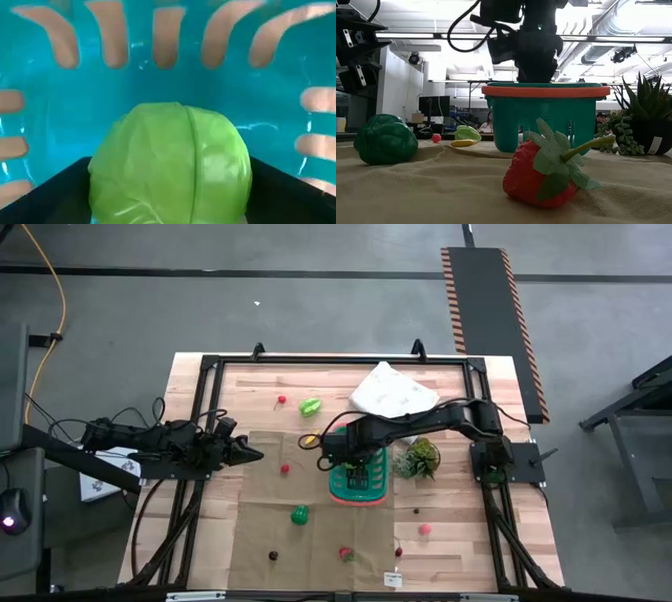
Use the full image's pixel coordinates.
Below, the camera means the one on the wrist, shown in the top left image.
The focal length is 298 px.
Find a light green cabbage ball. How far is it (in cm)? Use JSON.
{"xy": [170, 180], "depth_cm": 7.8}
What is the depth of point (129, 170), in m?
0.081
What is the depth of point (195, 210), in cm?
7.8
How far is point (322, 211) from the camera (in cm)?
6.5
